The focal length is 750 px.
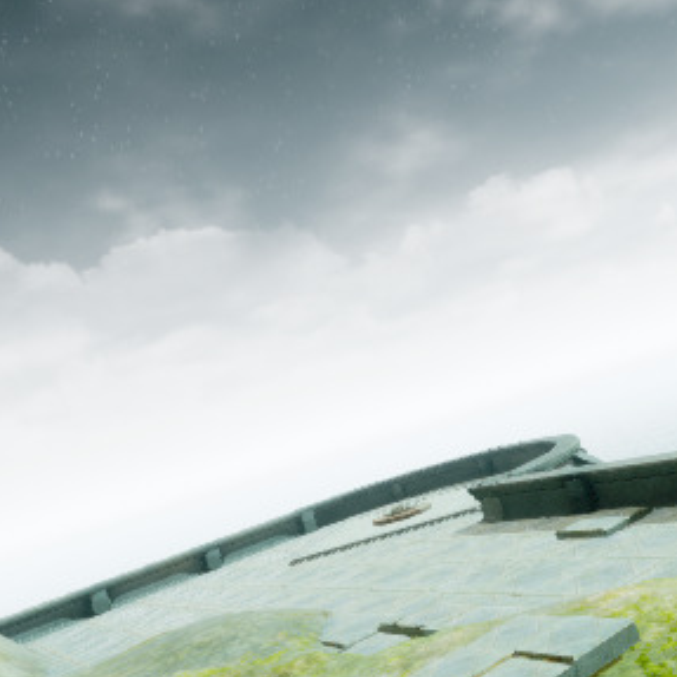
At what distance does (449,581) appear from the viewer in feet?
48.0

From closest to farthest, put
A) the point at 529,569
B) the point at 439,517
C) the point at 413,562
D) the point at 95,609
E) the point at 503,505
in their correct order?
the point at 529,569 → the point at 413,562 → the point at 503,505 → the point at 439,517 → the point at 95,609

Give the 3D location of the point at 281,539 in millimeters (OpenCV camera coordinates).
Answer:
(-1735, 7020, 29574)

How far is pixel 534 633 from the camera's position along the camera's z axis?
7.51 metres

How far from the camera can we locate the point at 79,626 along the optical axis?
2535 centimetres

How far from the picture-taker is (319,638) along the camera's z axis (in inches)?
514

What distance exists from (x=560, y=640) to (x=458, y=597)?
6.43 metres

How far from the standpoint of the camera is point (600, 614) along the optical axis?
803 cm

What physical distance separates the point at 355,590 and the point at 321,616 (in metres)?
2.41

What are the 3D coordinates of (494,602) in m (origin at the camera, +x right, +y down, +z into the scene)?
(2.52, 3.96, 12.21)

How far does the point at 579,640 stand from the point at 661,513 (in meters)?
8.36

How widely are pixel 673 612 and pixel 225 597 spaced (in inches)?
621

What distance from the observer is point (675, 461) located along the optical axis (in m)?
14.0

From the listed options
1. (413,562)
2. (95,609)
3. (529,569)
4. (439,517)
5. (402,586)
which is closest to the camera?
(529,569)

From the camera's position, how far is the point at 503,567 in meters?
14.2

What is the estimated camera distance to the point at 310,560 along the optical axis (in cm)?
2298

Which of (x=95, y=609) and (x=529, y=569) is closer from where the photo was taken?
(x=529, y=569)

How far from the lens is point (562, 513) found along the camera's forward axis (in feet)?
56.0

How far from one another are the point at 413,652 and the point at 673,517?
6.75 meters

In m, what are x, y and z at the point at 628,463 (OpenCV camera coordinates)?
(5.97, 2.45, 15.21)

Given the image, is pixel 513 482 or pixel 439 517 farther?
pixel 439 517

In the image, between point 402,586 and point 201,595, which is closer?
point 402,586

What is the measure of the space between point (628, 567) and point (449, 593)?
133 inches
